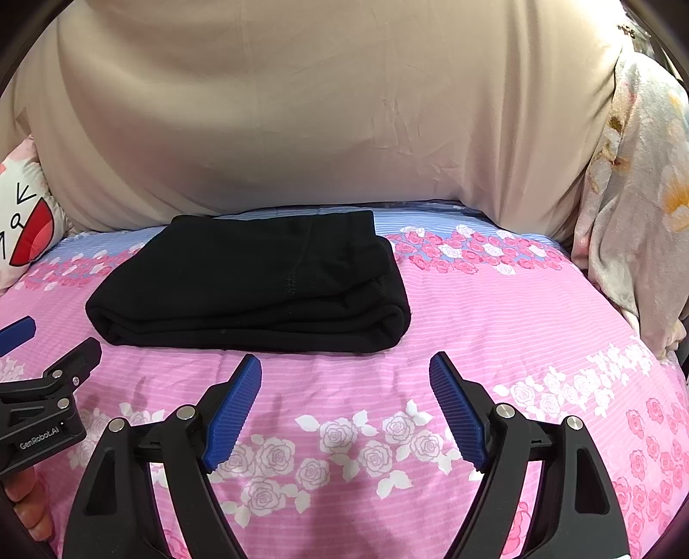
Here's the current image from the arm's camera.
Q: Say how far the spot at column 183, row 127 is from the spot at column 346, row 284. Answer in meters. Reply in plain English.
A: The estimated distance from the spot at column 346, row 284 to the spot at column 183, row 127 is 0.330 m.
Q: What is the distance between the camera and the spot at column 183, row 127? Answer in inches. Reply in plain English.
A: Along the camera's viewing axis, the spot at column 183, row 127 is 10.7 in out.
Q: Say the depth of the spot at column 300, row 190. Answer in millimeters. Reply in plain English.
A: Looking through the camera, the spot at column 300, row 190 is about 399 mm away.
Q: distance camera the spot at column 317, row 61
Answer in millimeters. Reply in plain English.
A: The range from the camera to the spot at column 317, row 61 is 245 mm.
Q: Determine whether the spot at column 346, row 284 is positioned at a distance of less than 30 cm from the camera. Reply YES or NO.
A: YES.
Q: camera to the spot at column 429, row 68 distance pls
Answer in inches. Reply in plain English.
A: In camera coordinates, the spot at column 429, row 68 has a depth of 10.3 in.
